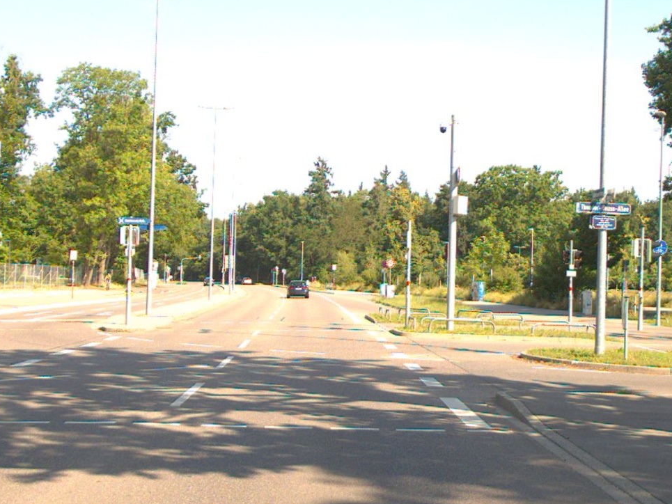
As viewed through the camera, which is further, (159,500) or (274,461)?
(274,461)

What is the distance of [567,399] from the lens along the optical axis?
14201 millimetres

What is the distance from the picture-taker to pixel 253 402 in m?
14.2

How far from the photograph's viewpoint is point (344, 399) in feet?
47.6

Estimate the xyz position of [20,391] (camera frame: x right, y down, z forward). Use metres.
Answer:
(-4.22, 1.78, 15.10)

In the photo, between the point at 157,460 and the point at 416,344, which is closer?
the point at 157,460

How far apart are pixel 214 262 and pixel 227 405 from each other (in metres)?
61.2

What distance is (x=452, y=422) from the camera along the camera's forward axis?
12358 millimetres

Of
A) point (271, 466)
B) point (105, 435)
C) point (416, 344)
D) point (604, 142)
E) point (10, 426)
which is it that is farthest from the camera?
point (416, 344)

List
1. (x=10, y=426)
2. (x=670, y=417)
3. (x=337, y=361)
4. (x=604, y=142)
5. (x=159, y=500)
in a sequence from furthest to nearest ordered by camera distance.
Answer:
(x=604, y=142) → (x=337, y=361) → (x=670, y=417) → (x=10, y=426) → (x=159, y=500)

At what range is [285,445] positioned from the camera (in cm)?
1039

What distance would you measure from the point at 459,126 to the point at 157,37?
1619cm

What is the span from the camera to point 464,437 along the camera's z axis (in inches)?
435

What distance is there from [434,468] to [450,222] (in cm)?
2385

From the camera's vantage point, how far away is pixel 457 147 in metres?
33.1

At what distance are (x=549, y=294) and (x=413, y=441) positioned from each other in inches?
2277

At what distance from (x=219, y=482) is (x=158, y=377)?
9.21 meters

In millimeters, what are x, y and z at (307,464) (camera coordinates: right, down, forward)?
(-237, 1693, 9356)

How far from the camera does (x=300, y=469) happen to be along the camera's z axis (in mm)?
9187

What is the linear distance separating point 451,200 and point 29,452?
79.3 ft

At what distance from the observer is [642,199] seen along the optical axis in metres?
23.0

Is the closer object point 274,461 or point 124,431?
point 274,461

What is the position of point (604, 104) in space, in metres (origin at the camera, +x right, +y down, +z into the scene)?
(5.59, -2.92, 23.36)
